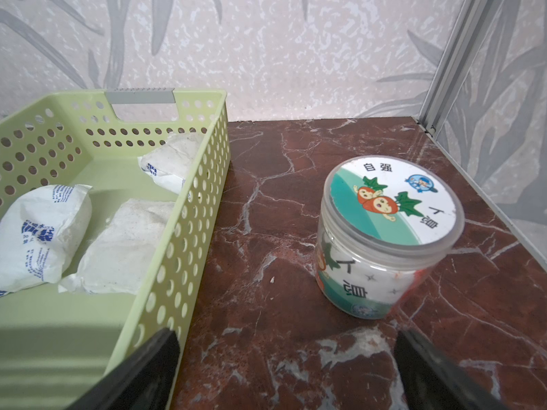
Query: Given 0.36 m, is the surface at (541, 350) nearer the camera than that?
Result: Yes.
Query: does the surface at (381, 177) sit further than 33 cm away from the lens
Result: No.
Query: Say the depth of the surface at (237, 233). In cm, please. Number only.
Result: 23.8
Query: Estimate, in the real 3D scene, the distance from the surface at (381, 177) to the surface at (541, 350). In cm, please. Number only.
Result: 16.7
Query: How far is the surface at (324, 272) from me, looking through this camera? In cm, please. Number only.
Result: 17.4
